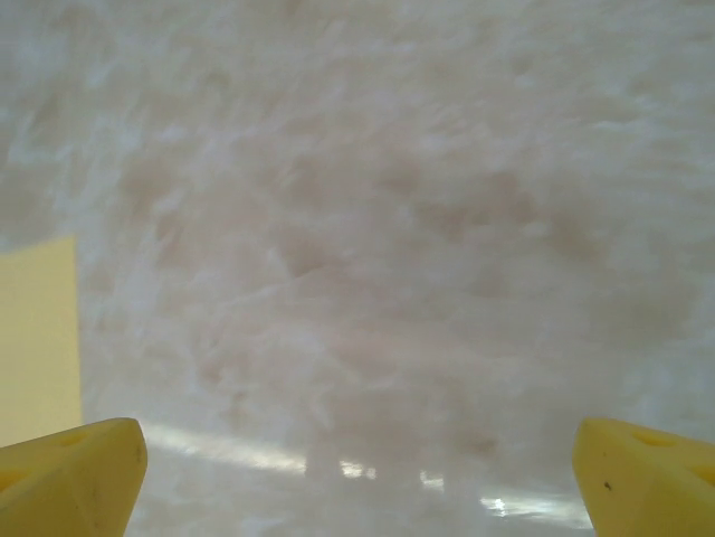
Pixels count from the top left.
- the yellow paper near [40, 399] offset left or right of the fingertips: 7.1in left
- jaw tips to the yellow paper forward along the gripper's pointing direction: 4.8in
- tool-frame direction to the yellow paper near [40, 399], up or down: down
